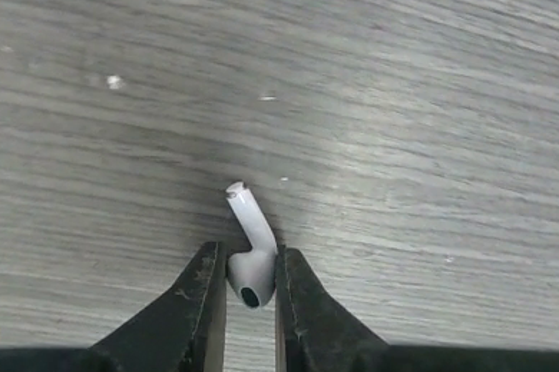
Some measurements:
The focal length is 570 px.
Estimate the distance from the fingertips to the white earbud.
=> 4 mm
